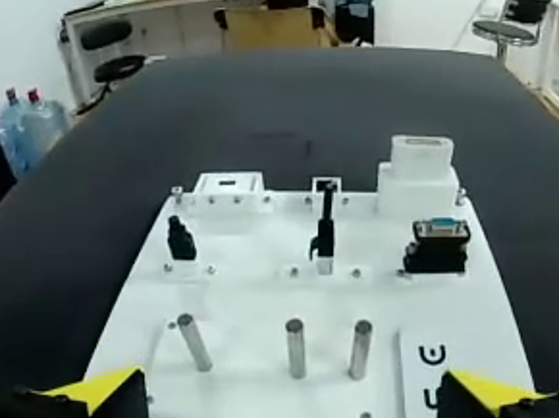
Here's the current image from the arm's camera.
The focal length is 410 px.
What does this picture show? A white board holding connectors and upright metal pegs sits on a large dark table, with yellow-and-black gripper fingers at the bottom edge and stools and water bottles in the background.
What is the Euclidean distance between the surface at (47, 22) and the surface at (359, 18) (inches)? 79.4
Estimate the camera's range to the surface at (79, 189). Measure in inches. 15.2
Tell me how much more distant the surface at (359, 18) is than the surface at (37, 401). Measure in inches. 93.3
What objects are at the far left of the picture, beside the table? Large blue water bottles
